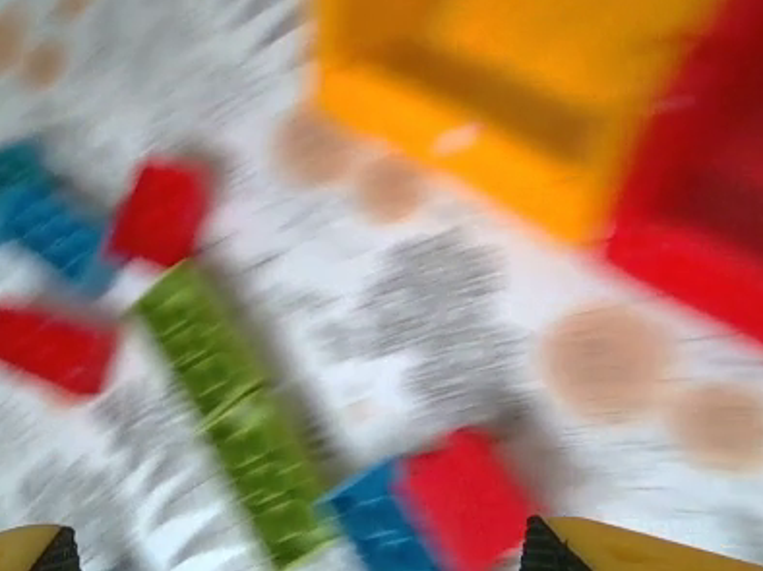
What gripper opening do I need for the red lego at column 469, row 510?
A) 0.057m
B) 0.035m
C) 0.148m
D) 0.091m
B)
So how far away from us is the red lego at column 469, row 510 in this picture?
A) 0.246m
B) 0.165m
A)
